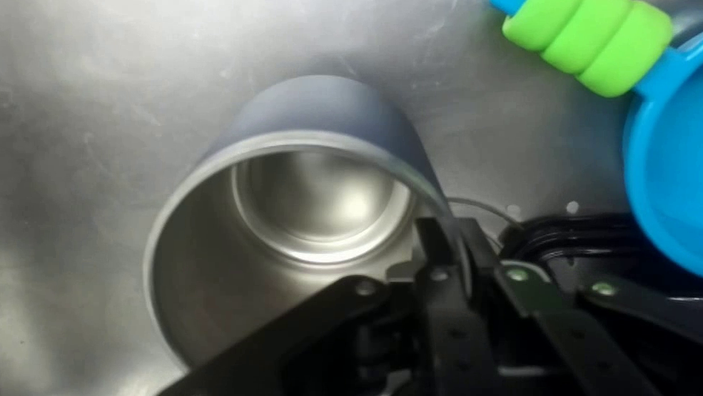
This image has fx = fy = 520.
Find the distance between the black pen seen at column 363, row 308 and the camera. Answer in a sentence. This photo doesn't show any black pen.
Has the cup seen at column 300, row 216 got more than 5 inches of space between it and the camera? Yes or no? Yes.
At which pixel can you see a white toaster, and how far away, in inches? No white toaster in view, so I can't say.
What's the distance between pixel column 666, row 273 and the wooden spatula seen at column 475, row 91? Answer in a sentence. This image doesn't seem to have a wooden spatula in it.
